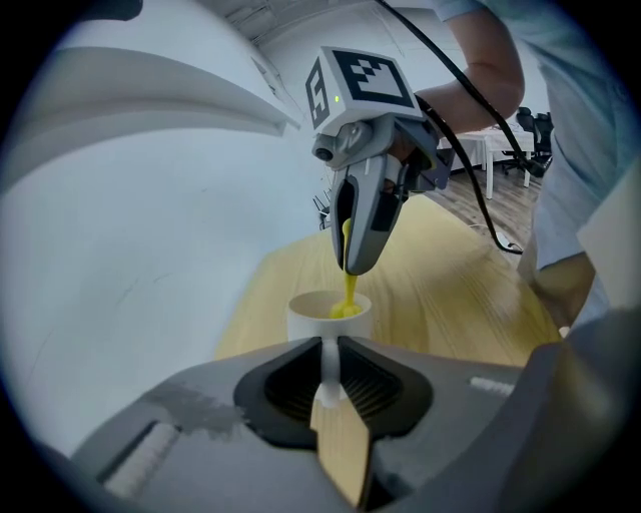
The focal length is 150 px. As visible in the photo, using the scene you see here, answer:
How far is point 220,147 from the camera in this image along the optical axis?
0.48 metres

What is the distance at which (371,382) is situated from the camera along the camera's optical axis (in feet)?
0.20

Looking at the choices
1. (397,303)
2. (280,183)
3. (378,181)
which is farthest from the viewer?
(280,183)

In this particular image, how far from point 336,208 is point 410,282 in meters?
0.16

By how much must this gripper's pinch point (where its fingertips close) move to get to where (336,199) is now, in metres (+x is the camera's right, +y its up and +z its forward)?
(0.007, 0.116, 0.045)

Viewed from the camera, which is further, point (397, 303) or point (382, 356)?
point (397, 303)

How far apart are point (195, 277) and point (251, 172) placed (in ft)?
1.90

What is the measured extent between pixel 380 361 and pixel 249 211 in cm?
65.6

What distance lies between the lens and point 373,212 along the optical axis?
0.11 m

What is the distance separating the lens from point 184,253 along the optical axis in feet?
0.99

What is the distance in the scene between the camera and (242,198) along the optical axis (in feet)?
1.82

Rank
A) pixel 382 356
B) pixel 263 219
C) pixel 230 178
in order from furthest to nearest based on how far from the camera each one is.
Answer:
1. pixel 263 219
2. pixel 230 178
3. pixel 382 356

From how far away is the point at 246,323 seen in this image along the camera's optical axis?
319 millimetres

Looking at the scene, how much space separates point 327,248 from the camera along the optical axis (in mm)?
406

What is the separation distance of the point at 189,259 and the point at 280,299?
0.26 metres

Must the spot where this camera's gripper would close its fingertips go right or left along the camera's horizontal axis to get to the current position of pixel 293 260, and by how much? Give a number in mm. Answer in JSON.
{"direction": "left", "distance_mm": 93}

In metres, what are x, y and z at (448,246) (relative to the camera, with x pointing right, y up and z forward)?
(0.220, 0.020, 0.220)

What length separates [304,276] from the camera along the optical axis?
359 mm

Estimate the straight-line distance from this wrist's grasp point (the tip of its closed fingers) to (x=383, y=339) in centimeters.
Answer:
10.6

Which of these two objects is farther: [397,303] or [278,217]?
[278,217]

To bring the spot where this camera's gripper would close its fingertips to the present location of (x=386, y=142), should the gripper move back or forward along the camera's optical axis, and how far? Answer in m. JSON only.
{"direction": "back", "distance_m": 0.028}

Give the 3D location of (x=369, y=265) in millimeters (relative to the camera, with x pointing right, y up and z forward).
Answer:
(42, -6, 132)

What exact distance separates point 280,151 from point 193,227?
1.06 metres

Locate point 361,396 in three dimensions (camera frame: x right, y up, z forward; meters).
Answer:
(0.023, -0.081, 0.069)

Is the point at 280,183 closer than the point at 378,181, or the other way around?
the point at 378,181

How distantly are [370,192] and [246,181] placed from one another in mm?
691

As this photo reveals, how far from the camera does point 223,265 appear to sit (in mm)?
407
